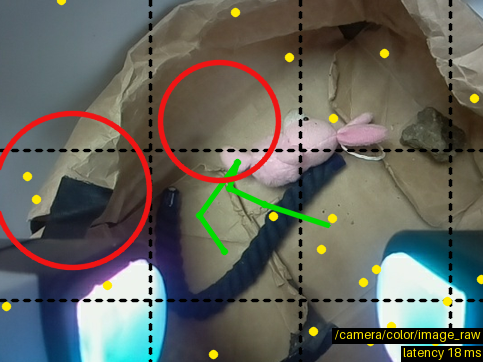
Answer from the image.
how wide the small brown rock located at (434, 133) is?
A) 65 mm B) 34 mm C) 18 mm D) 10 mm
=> B
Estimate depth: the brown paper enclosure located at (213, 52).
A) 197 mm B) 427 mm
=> A
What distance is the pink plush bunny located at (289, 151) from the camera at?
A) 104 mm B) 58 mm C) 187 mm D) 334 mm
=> C
